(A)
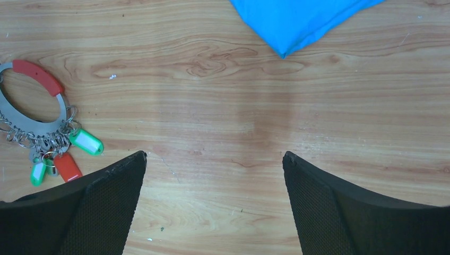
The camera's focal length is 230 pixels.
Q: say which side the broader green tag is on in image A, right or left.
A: left
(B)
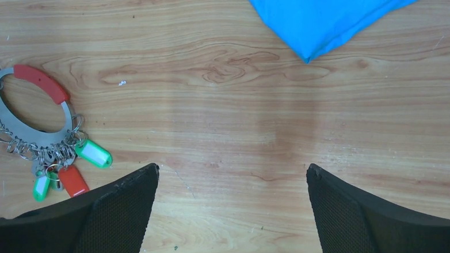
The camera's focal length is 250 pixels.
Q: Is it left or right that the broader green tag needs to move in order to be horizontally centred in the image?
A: right
